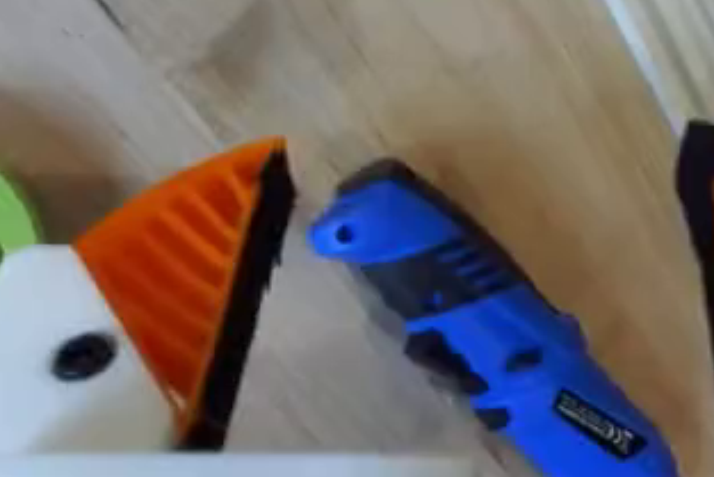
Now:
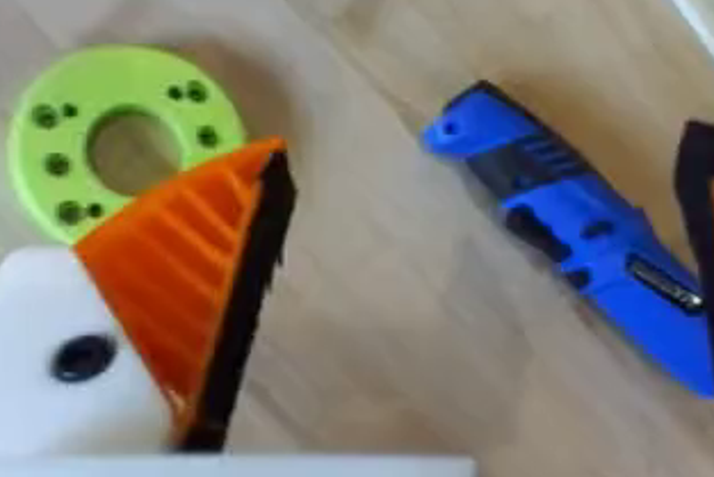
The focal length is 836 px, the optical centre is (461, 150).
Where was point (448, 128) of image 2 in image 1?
[343, 234]
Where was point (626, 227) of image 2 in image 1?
[557, 353]
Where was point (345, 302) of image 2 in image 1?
hidden
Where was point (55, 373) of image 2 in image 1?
on the gripper
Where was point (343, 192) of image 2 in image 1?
hidden
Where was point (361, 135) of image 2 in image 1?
hidden
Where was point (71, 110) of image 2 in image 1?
out of view
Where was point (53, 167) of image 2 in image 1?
out of view
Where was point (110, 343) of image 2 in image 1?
on the gripper
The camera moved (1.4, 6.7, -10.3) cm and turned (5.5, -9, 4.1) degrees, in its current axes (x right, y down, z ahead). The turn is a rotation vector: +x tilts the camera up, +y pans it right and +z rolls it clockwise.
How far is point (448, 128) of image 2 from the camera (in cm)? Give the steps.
In image 1: (343, 234)
Lens distortion: small
With the camera's turn undone = (343, 234) rotated by (-5.5, 9, -4.1) degrees = (484, 319)
Disparity in y = 319 − 128 = 191 px
Pixels from centre = 319 − 150 = 169 px
Depth = (focal length × move down − pixels from centre × move ahead) / disparity = (836 × 6.7 − 169 × (-10.3)) / 191 = (5601.2 − (-1740.7)) / 191 = 7341.9 / 191 = 38.4 cm
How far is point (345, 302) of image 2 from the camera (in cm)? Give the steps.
In image 1: hidden, so can't triangulate
Depth by eye ≈ 37.5 cm
